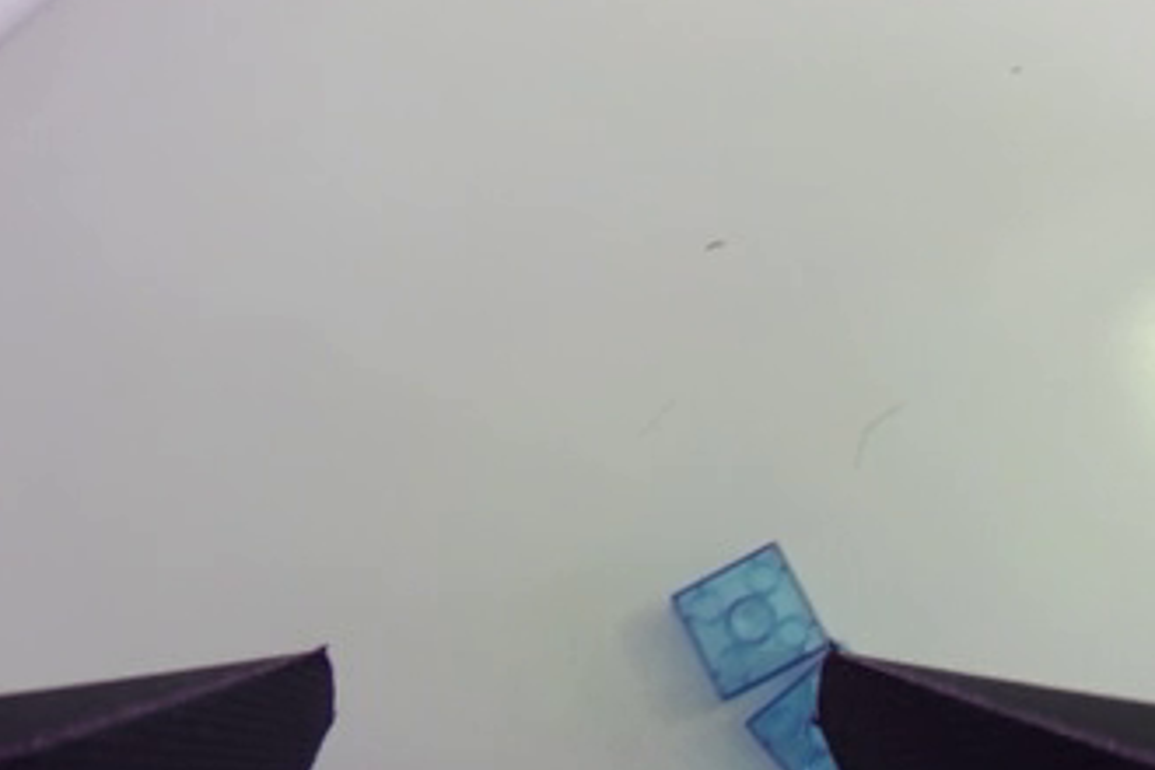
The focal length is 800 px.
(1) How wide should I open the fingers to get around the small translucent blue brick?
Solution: 3.1 centimetres
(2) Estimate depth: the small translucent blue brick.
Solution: 19.3 centimetres
